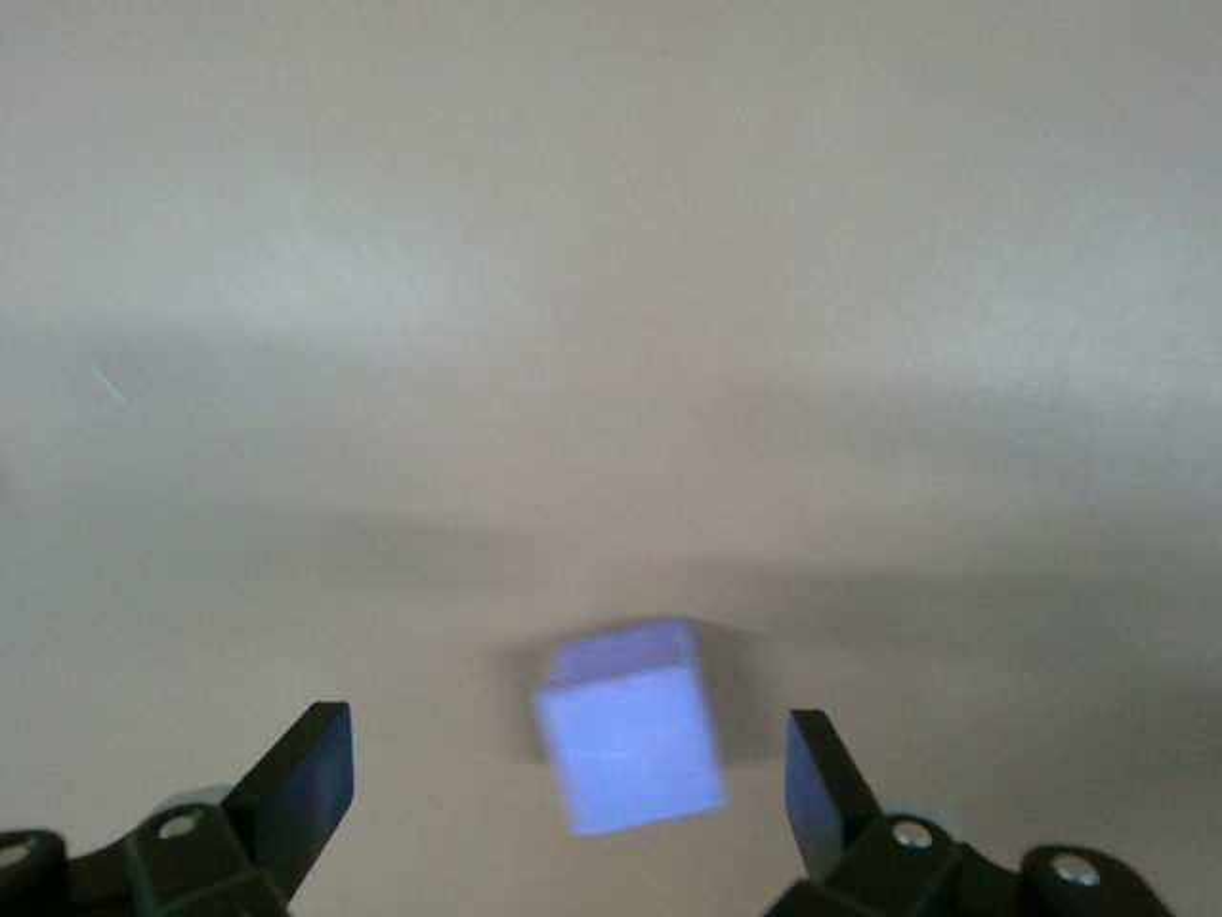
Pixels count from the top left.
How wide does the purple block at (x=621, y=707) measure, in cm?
6.8 centimetres

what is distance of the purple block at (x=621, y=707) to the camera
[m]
0.294 metres

